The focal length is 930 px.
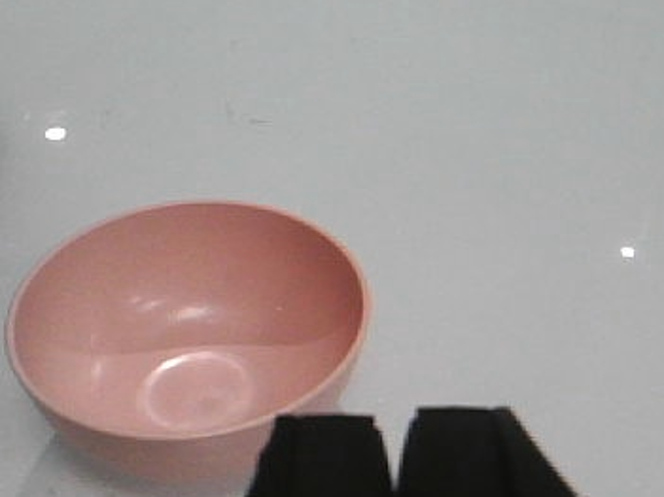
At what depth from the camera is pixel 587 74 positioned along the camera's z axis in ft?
2.095

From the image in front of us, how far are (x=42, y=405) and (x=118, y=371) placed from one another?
74 mm

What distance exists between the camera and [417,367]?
414mm

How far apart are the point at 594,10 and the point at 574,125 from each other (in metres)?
0.187

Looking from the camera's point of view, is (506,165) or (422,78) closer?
(506,165)

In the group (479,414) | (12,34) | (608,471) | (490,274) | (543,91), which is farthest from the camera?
(12,34)

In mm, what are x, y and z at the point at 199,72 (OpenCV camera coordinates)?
(-88, -118, 626)

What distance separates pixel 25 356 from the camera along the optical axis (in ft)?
1.122

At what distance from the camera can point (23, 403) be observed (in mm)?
393

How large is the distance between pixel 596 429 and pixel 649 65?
1.162 feet

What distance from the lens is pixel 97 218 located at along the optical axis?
1.623 feet

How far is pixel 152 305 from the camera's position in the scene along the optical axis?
0.404 metres

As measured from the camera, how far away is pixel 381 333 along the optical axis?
43.0 centimetres

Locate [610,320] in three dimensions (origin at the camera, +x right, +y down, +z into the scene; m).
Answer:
(0.133, 0.034, 0.442)

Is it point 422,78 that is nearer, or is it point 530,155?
point 530,155

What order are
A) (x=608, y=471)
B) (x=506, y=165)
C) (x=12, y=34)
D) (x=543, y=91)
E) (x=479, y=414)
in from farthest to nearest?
(x=12, y=34) > (x=543, y=91) > (x=506, y=165) > (x=608, y=471) > (x=479, y=414)

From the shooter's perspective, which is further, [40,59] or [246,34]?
[246,34]

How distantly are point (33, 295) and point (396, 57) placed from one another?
1.194 feet

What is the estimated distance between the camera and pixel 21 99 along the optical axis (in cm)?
59.1

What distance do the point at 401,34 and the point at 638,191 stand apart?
0.235 m

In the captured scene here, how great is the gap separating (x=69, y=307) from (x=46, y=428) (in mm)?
50

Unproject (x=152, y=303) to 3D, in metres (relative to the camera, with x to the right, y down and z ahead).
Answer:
(-0.077, 0.023, 0.404)

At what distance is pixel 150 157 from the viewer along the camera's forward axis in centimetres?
54.3
